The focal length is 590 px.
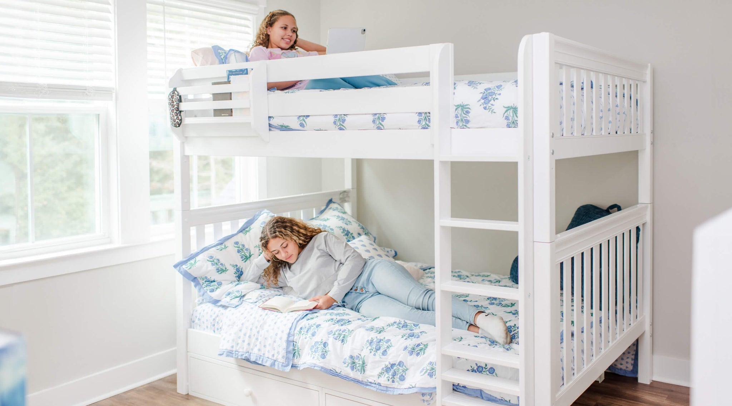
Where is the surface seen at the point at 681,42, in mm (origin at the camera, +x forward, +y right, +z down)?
(2758, 1475, -749)

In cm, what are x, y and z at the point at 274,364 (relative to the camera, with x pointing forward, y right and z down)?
(243, -38, 66)

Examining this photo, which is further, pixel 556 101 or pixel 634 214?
pixel 634 214

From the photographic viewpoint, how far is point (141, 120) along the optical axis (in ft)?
9.59

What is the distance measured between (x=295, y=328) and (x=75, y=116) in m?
1.44

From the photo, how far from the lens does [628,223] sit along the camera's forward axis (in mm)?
2588

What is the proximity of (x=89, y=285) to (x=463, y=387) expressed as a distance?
1781 millimetres

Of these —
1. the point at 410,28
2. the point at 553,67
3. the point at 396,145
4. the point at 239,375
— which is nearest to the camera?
the point at 553,67

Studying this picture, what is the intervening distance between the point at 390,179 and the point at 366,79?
1529 mm

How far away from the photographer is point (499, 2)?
320 centimetres

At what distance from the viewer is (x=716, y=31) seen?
8.77ft

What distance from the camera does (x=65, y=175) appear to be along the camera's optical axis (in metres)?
2.71

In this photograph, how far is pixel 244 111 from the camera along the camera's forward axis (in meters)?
2.49

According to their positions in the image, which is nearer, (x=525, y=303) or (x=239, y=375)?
(x=525, y=303)

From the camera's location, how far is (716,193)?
2.73 m

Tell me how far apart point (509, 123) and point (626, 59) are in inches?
36.6

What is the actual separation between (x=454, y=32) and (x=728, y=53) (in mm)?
1372

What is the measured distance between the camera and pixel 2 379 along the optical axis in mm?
219

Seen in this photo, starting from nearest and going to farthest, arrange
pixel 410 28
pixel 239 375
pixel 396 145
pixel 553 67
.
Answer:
pixel 553 67 → pixel 396 145 → pixel 239 375 → pixel 410 28

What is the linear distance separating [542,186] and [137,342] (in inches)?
86.2

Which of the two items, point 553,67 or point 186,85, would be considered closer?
point 553,67

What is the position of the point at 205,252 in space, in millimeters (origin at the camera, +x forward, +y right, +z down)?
(2850, -775, 239)

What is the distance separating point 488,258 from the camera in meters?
3.39
